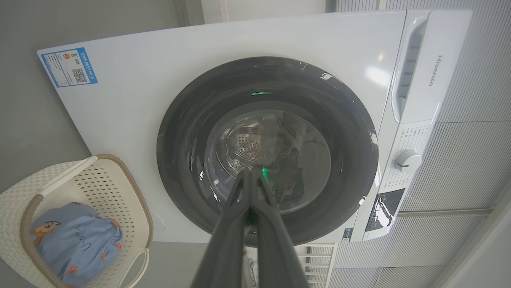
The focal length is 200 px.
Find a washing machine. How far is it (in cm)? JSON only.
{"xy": [298, 98], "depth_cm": 36.5}
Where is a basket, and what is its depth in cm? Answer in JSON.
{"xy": [93, 181], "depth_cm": 41.3}
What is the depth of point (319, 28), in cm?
32.4
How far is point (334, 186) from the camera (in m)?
0.452
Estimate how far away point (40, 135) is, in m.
0.403
